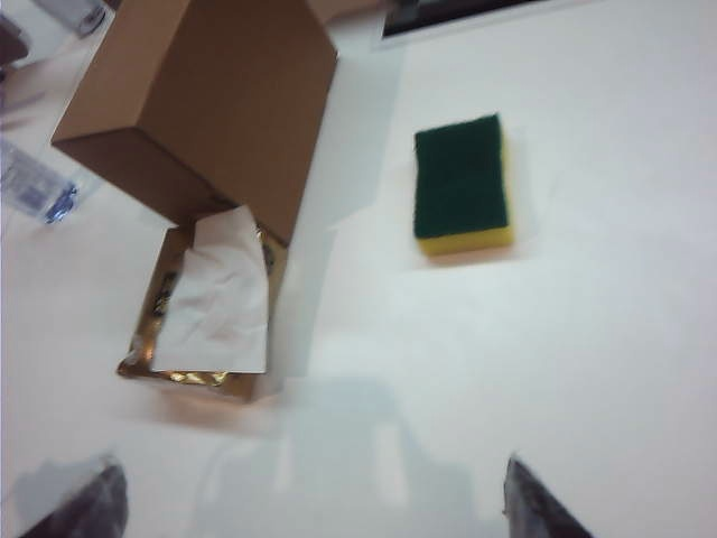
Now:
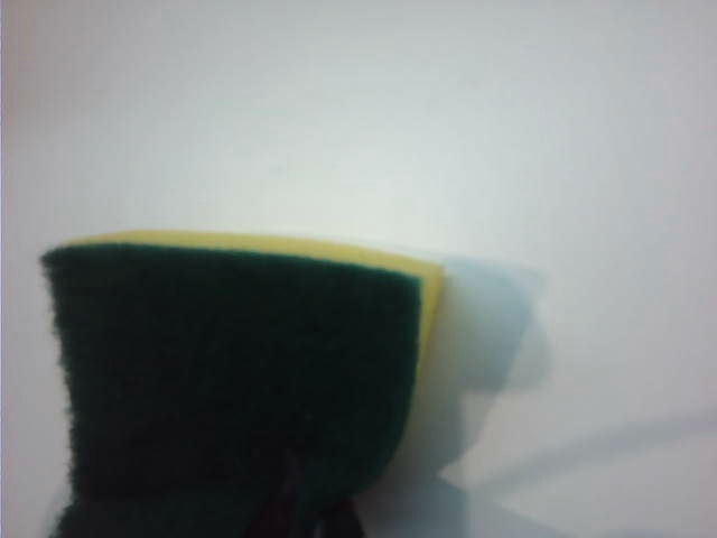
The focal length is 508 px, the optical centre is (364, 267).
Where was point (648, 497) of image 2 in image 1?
out of view
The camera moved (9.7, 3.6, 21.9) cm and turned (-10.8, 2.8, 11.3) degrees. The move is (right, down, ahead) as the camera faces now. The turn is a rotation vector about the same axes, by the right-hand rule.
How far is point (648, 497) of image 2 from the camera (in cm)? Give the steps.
Match in image 1: out of view, so can't triangulate
Estimated depth ~ 8.5 cm
